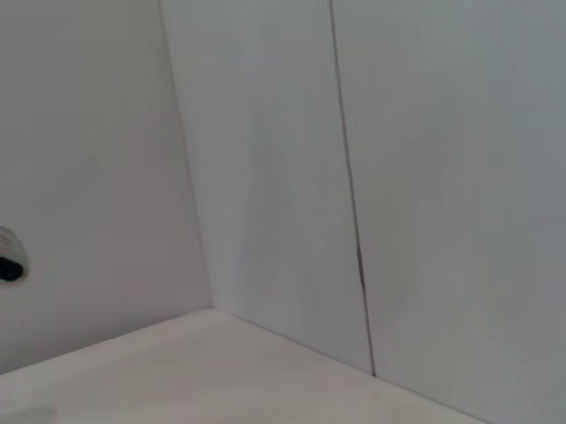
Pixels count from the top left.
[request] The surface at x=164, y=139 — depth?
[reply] Estimated at 88.4 centimetres.
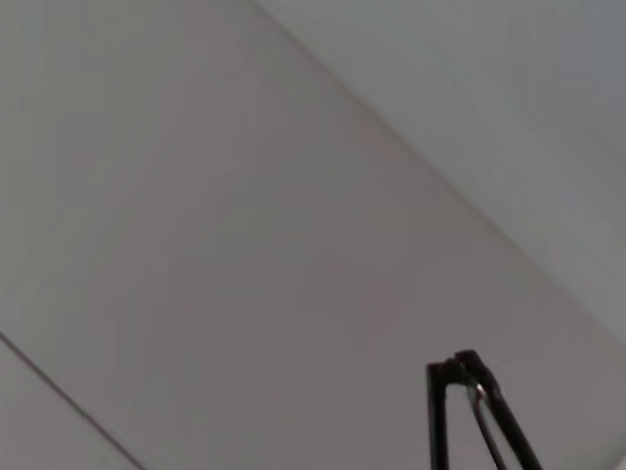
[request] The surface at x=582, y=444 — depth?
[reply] Estimated at 84.6 centimetres.
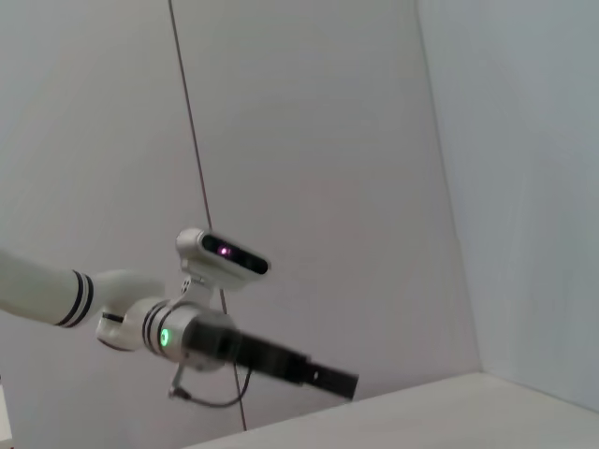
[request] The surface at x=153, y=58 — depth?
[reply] Estimated at 90.6 centimetres.
